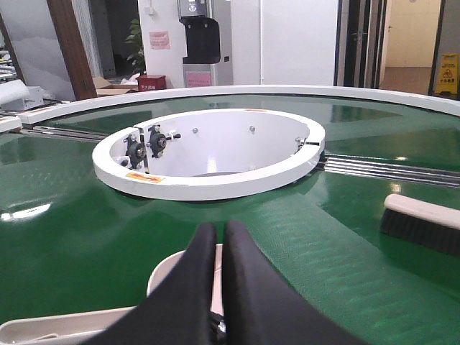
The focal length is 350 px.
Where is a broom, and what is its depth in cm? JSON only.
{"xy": [420, 223], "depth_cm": 50.3}
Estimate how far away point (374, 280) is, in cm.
45.1
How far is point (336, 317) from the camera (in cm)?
39.6
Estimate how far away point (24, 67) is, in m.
2.008
